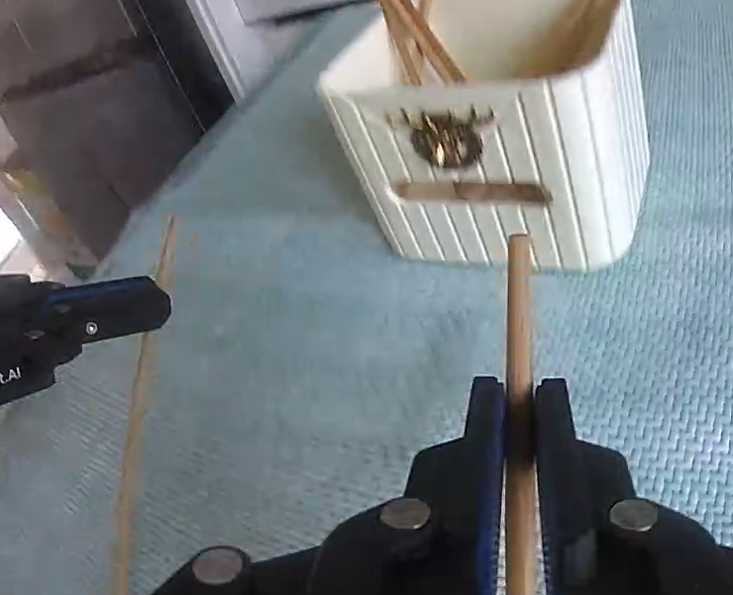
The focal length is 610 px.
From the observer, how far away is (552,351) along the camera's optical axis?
0.30m

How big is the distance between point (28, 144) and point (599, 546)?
1755 mm

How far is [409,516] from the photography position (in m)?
0.08

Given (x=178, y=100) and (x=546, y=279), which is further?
(x=178, y=100)

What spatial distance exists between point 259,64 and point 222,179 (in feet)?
1.45

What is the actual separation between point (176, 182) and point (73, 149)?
944mm

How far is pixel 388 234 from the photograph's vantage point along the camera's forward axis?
38.3cm

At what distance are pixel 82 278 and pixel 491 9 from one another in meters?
2.16

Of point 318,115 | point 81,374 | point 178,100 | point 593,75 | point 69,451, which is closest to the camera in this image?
point 593,75

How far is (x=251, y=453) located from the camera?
1.117ft

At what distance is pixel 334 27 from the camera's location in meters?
0.75

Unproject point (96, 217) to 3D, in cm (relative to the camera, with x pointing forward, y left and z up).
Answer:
(156.3, 75.9, 19.6)

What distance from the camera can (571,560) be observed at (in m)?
0.07

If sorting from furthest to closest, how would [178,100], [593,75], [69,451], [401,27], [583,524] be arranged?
1. [178,100]
2. [69,451]
3. [401,27]
4. [593,75]
5. [583,524]

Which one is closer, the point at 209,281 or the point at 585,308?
the point at 585,308

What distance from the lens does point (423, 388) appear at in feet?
1.05

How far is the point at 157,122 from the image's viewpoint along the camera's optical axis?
109.1 cm

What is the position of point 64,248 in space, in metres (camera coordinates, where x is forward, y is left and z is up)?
(2.009, 1.105, 0.141)

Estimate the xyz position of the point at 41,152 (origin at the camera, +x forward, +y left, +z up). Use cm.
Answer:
(146.1, 91.0, 35.2)

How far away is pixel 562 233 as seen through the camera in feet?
1.02

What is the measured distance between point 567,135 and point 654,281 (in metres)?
0.10

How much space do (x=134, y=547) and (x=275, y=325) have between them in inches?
6.83
